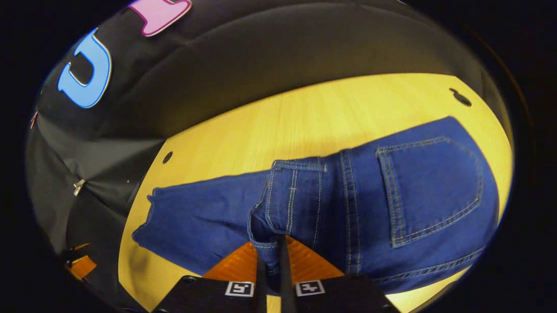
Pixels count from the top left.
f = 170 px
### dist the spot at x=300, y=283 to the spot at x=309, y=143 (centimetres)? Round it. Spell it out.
Twenty-one centimetres.

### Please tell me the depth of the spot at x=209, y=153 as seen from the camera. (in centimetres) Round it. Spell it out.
Thirty-three centimetres.

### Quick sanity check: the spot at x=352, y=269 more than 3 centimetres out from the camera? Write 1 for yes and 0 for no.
1

